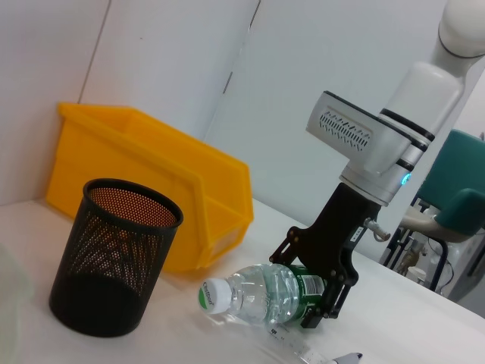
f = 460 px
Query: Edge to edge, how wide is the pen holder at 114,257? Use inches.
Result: It's about 3.0 in across.
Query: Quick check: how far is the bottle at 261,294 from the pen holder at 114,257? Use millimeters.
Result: Around 158 mm.
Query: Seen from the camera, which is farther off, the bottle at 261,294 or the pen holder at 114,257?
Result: The bottle is farther.
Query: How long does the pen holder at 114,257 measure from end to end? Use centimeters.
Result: Probably 12.8 cm.
